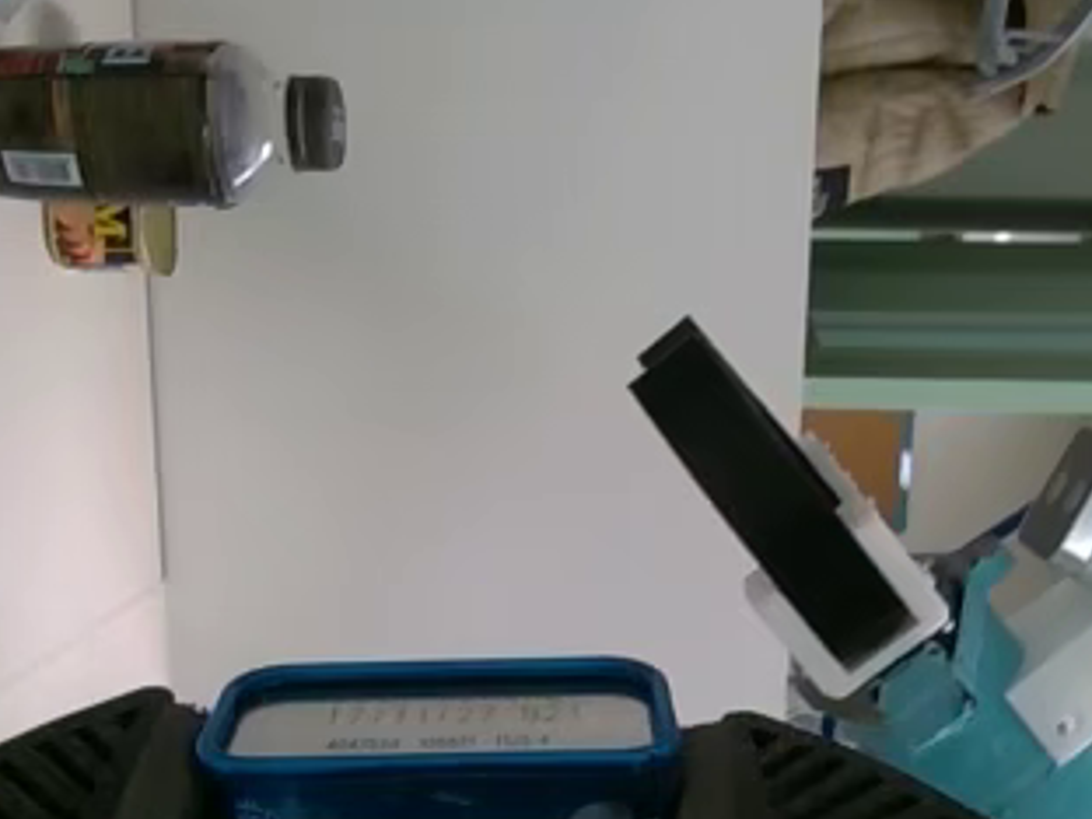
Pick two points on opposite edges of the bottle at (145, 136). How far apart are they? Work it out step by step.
Physical size ≈ 6.4 cm
Opposite edges: (145, 43), (145, 201)
Apparent size = 201 − 43 = 158 px
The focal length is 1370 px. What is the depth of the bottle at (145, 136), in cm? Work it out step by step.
Depth = focal length × physical size / apparent size = 1370 × 6.4 / 158 = 55.5 cm
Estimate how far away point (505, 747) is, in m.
0.112
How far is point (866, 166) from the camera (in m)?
1.309
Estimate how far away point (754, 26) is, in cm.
76.1
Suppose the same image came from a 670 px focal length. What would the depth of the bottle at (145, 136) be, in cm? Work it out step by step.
Depth = focal length × physical size / apparent size = 670 × 6.4 / 158 = 27.1 cm
